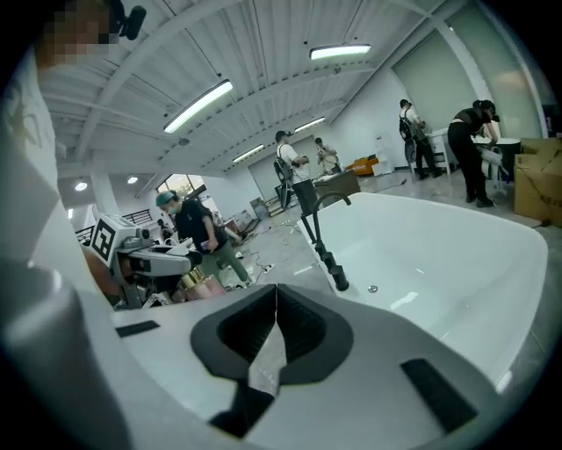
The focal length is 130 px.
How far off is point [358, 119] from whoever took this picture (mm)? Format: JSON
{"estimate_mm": 3487}

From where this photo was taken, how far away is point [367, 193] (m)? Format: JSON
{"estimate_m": 1.063}

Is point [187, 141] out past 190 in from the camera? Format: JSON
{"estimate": false}

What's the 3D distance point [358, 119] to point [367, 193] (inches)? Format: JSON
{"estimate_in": 175.8}

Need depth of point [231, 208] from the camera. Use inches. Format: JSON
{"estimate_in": 202.8}

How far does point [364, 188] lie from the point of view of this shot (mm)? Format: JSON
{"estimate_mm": 3084}

